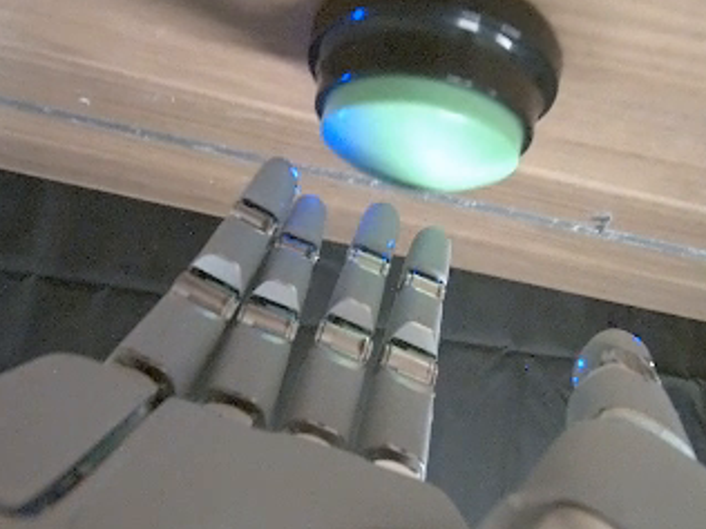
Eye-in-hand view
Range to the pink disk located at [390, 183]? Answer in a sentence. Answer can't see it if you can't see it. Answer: can't see it
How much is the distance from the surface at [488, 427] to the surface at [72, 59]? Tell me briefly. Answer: About 54.2 cm apart.
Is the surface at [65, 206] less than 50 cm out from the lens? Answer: no
